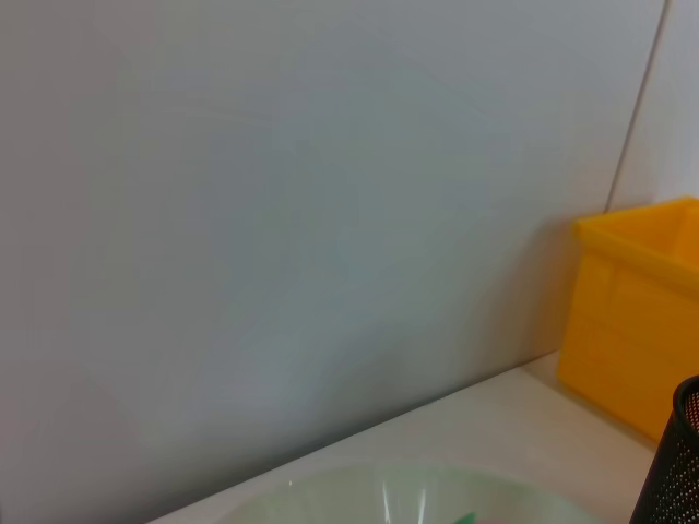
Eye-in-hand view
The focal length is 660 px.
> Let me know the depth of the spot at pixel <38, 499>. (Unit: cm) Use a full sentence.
The picture puts the spot at pixel <38, 499> at a depth of 28.2 centimetres.
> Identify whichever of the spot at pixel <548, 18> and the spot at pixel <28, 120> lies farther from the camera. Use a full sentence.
In this photo, of the spot at pixel <548, 18> and the spot at pixel <28, 120>, the more distant one is the spot at pixel <548, 18>.
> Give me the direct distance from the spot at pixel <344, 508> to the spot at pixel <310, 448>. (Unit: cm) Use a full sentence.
The real-world distance between the spot at pixel <344, 508> and the spot at pixel <310, 448> is approximately 6.8 centimetres.
